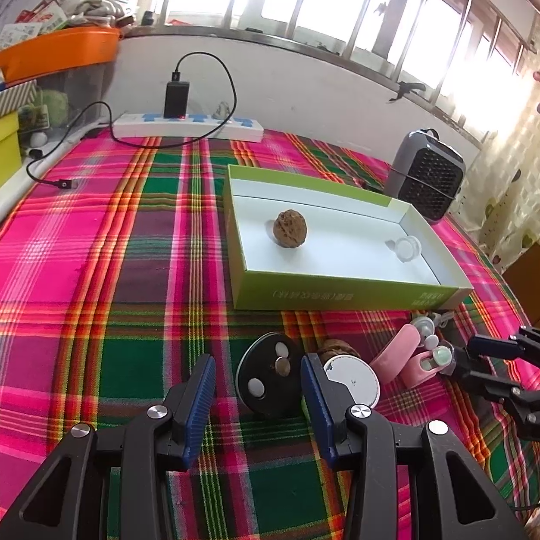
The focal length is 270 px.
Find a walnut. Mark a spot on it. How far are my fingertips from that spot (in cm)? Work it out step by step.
Where the fingertips would meet: pixel (257, 362), depth ≈ 13.1 cm
Walnut: pixel (290, 230), depth ≈ 20.6 cm
Forward = object depth - fingertip depth = 20.6 - 13.1 = 7.5 cm
Right of the fingertips ≈ 2.6 cm
Down from the fingertips ≈ -8.5 cm
Straight-line distance = √(forward² + right² + down²) = √(7.5² + 2.6² + (-8.5)²) = 11.6 cm
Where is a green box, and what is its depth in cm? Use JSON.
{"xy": [344, 265], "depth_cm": 22.7}
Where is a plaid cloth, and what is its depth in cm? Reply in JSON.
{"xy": [96, 298], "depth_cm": 15.1}
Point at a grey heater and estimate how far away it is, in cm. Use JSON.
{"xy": [426, 173], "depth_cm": 28.9}
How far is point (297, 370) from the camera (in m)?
0.132
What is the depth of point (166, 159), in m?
0.294
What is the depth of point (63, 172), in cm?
23.9
